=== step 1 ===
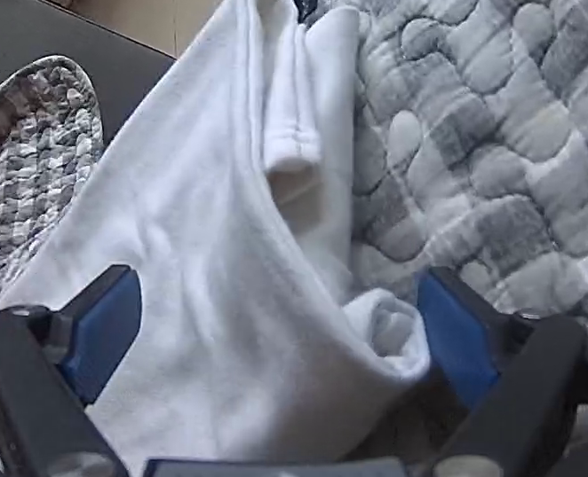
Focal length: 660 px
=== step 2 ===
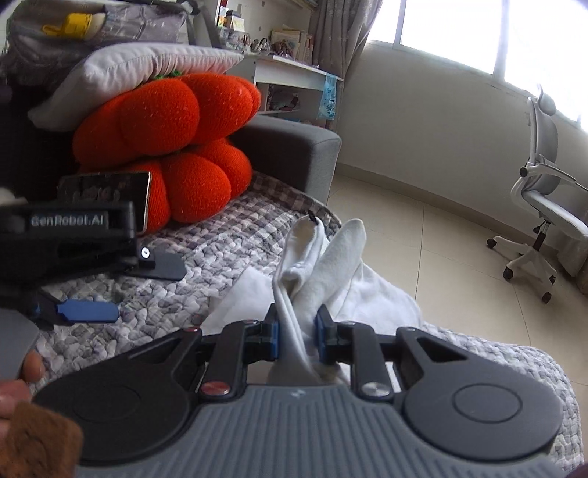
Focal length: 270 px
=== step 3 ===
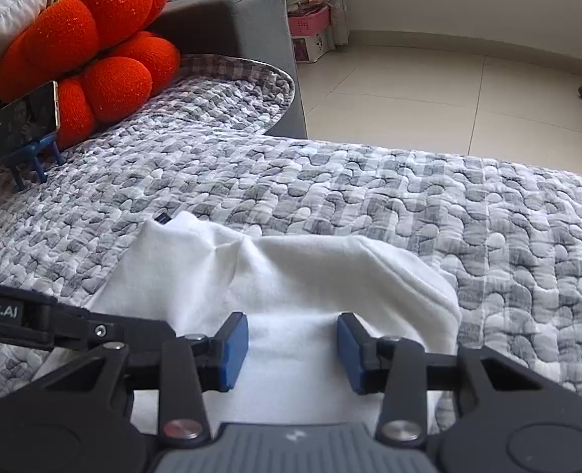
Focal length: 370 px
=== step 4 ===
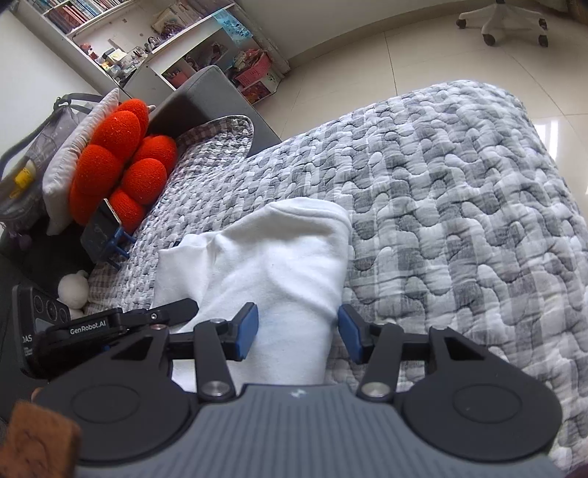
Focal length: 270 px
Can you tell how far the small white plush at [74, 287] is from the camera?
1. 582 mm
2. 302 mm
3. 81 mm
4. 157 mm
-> 1
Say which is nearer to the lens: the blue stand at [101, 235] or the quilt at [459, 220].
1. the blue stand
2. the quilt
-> 2
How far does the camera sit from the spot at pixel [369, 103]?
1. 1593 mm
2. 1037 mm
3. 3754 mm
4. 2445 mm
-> 2
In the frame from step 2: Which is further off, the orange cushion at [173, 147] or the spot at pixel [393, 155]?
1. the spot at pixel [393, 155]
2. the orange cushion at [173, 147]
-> 1
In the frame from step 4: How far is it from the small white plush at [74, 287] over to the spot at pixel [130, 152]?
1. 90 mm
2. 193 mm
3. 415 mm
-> 3
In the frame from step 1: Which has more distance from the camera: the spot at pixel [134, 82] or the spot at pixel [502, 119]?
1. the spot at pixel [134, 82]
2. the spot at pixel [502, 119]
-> 1
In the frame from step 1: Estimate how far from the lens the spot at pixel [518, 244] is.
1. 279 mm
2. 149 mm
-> 2
